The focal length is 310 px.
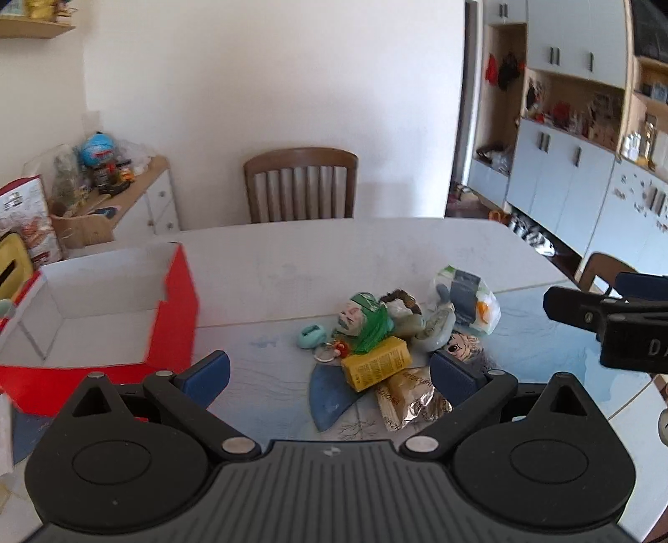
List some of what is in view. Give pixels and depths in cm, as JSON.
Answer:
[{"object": "bench", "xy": [292, 251], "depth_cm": 57.6}, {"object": "red box", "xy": [175, 318], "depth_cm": 33.0}, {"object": "chair", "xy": [301, 184], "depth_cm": 123.3}, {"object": "yellow carton", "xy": [376, 370], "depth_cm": 32.1}]

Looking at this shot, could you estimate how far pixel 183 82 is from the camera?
3.043 feet

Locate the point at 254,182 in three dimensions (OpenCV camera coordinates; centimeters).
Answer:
(-29.1, -36.5, 113.2)

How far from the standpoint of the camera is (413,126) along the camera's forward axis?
48.49 inches

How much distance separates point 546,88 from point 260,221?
8.542 feet

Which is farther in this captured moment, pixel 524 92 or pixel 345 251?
pixel 524 92

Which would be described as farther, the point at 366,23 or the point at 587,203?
the point at 587,203

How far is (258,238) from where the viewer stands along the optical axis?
0.615m

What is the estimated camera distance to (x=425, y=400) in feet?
0.923

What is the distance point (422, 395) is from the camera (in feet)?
0.928

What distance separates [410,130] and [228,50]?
2.743ft

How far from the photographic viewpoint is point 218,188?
3.982 ft

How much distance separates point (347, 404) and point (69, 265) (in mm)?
452

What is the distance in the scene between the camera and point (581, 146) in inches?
58.49

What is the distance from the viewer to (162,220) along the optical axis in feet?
3.361

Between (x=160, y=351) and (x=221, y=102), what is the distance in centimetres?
109.2

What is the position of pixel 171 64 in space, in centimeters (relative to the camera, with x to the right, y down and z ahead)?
(-60.7, -81.7, 87.0)

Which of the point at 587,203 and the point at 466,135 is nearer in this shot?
the point at 587,203
